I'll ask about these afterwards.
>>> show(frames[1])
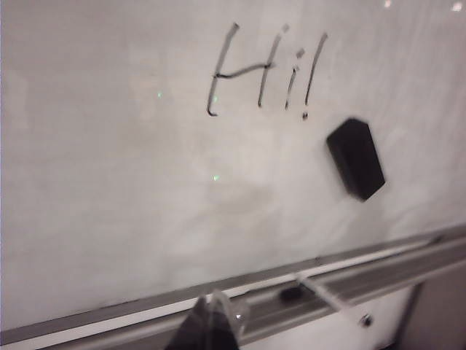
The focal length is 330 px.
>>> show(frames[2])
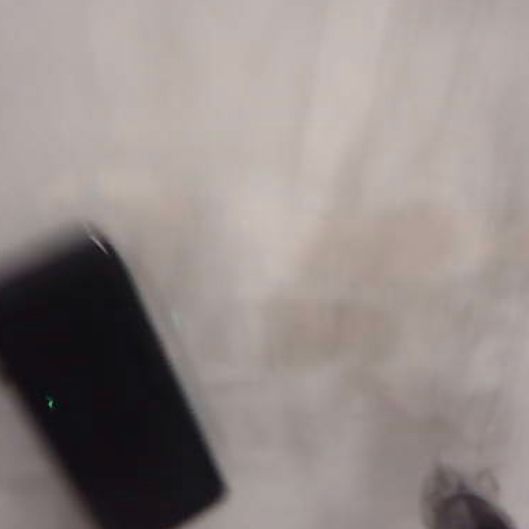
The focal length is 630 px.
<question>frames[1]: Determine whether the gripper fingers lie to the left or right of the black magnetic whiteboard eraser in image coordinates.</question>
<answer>Left.</answer>
